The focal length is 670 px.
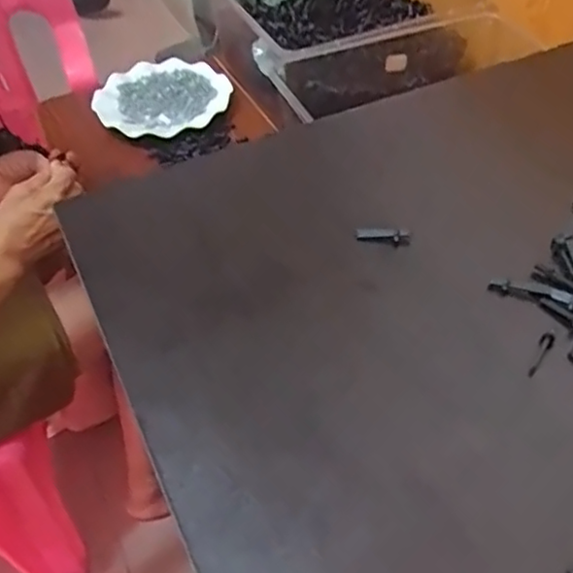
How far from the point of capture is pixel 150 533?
108.3cm

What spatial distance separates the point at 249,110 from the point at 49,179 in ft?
1.15

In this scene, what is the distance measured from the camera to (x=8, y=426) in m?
0.86

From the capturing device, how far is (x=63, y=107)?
3.543 ft

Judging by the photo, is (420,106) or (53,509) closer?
(420,106)

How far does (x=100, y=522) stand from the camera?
108.1 cm

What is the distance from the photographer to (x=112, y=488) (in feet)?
3.53

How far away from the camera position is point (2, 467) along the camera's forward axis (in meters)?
0.88

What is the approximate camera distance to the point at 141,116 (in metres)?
0.95

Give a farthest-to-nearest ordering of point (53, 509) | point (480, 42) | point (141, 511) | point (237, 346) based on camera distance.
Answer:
1. point (141, 511)
2. point (53, 509)
3. point (480, 42)
4. point (237, 346)

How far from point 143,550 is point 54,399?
33.9 cm

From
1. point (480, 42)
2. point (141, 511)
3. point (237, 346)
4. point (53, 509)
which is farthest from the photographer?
point (141, 511)

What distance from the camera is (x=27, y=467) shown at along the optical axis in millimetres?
915

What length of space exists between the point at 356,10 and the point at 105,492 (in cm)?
85.0

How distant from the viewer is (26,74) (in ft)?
4.86

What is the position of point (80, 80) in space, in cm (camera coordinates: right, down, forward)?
(-36.1, -36.1, 116.6)

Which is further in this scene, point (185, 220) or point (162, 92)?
point (162, 92)

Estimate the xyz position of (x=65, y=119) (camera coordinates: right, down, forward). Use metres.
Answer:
(-0.368, -0.278, 1.110)

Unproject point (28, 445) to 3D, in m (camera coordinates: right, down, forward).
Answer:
(-0.348, 0.214, 0.898)

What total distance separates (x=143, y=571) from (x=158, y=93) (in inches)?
28.98

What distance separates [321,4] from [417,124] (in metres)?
0.57

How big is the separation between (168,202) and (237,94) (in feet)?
1.61

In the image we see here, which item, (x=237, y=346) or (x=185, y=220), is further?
(x=185, y=220)
